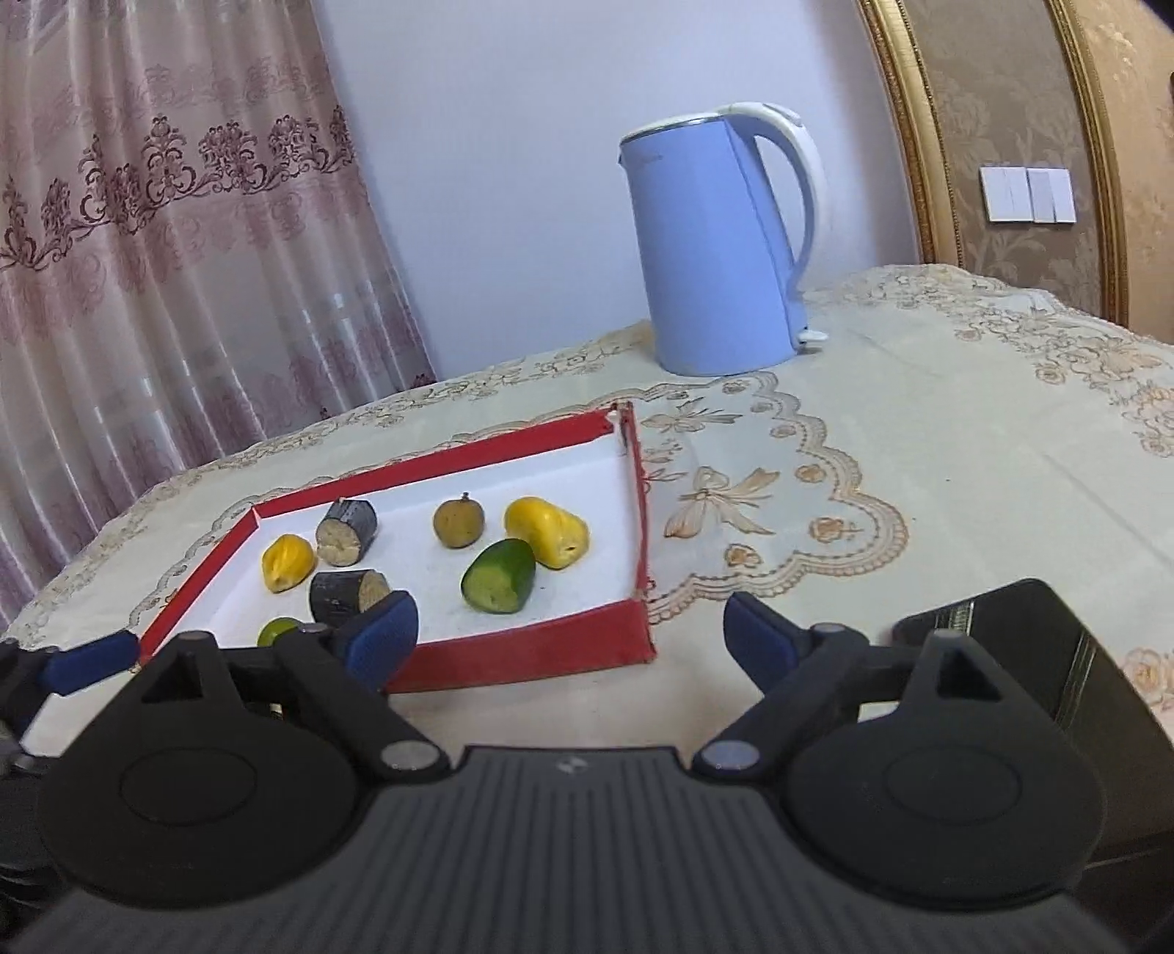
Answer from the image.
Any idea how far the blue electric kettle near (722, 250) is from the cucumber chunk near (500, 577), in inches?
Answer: 13 in
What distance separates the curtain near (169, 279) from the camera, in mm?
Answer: 893 mm
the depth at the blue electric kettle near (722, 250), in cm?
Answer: 43 cm
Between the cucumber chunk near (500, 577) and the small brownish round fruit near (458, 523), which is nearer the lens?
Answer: the cucumber chunk
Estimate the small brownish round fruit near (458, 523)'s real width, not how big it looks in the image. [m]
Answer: 0.03 m
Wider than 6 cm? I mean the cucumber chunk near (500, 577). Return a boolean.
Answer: false
